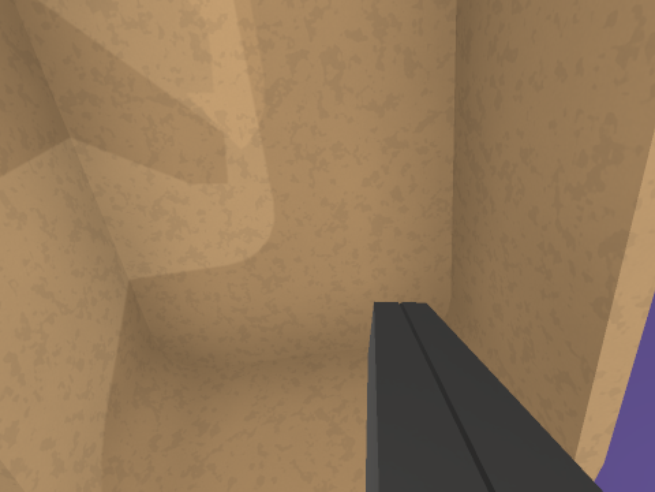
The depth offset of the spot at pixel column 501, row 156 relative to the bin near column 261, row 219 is -0.037 meters.
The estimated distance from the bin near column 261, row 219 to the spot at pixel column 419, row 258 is 0.069 meters.
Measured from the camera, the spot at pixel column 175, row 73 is 0.117 meters away.
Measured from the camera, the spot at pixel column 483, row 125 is 0.111 meters away.
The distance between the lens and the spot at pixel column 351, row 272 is 0.154 meters.
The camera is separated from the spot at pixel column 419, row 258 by 0.154 meters.
